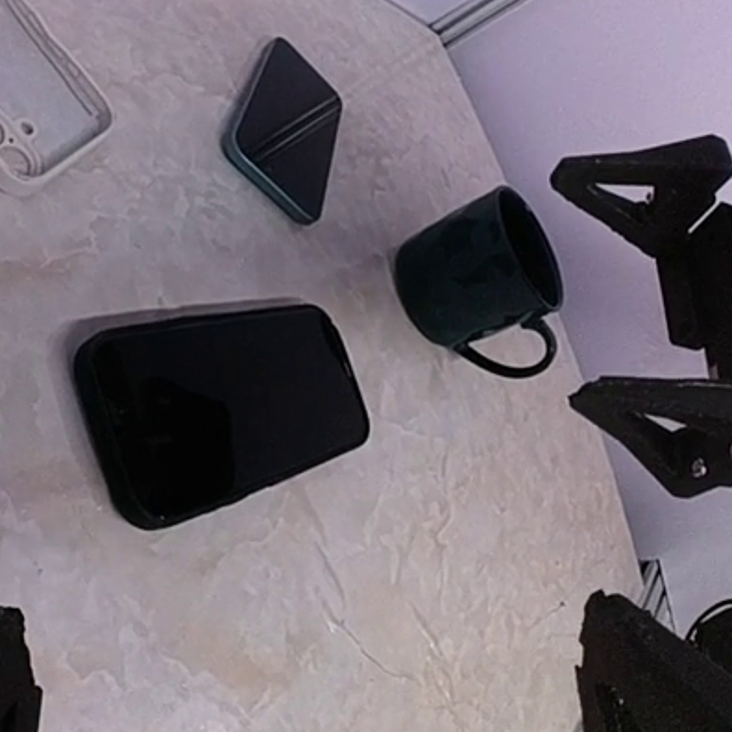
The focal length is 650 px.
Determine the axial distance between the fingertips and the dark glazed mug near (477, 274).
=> approx. 29.8 cm
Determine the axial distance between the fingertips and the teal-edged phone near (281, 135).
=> approx. 32.2 cm
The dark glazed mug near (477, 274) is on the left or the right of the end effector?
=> right
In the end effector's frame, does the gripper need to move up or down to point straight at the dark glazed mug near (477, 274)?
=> down
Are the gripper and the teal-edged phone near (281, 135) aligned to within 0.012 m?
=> no
